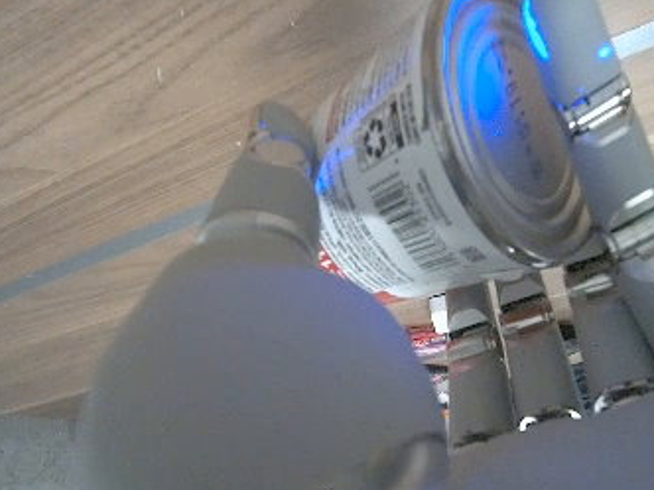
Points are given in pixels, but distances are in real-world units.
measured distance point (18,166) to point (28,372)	463 millimeters
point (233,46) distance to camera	268 millimeters
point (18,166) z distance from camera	353 millimeters
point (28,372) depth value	707 millimeters
